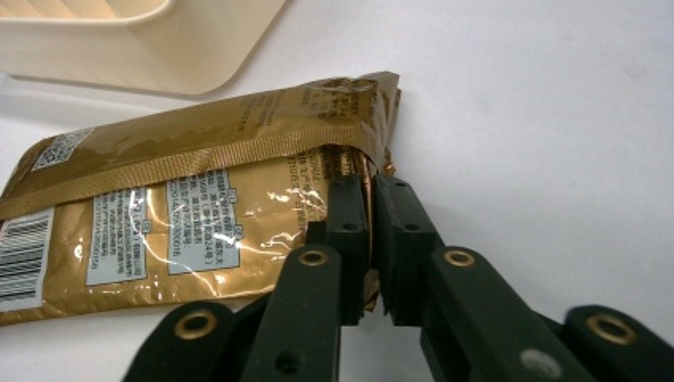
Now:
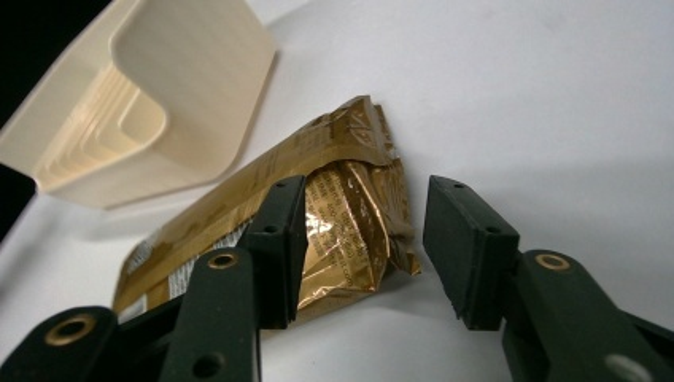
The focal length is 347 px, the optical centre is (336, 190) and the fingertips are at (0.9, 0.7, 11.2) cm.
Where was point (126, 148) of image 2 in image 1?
[93, 14]
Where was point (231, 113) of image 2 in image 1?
[243, 24]
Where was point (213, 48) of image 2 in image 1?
out of view
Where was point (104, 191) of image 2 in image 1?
[24, 54]
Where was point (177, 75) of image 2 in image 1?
out of view
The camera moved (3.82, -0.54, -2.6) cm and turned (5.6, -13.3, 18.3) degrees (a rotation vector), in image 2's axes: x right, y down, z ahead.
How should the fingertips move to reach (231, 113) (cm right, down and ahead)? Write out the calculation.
In image 1: (243, 24)
Lens distortion: small
Without the rotation = (243, 24) rotated by (-5.6, 13.3, -18.3) degrees = (288, 92)
Disparity in x = 288 - 231 = 57 px
Pixels from centre = 288 - 336 = -48 px
Depth = (focal length * move right - pixels from centre * move ahead) / disparity = (347 * 3.82 - (-48) * (-2.6)) / 57 = (1325.54 - 124.8) / 57 = 1200.74 / 57 = 21.1 cm
Right of the camera = (x - centre x) * depth / focal length = (231 - 336) * 21.1 / 347 = -6.4 cm
Down from the camera = (y - centre y) * depth / focal length = (113 - 190) * 21.1 / 347 = -4.7 cm
From the fingertips = (right, down, depth) - fingertips = (-6.4, -4.7, 21.1) - (0.9, 0.7, 11.2) = (-7.3, -5.4, 9.9) cm
Between the fingers? no
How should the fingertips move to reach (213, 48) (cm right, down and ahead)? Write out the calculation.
In image 1: out of view, so can't triangulate
Depth by eye ≈ 20.7 cm
Right of the camera = (x - centre x) * depth / focal length = (213 - 336) * 20.7 / 347 = -7.3 cm
Down from the camera = (y - centre y) * depth / focal length = (48 - 190) * 20.7 / 347 = -8.5 cm
From the fingertips = (right, down, depth) - fingertips = (-7.3, -8.5, 20.7) - (0.9, 0.7, 11.2) = (-8.2, -9.2, 9.5) cm
Between the fingers? no
